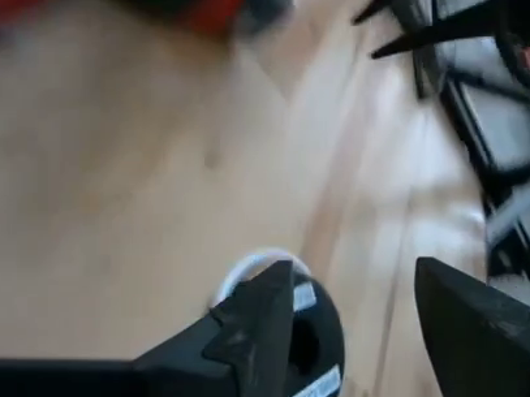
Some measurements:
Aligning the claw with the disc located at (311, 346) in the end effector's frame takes 0.010m left and 0.071m down.
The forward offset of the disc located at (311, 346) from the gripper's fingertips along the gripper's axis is 0.060m.
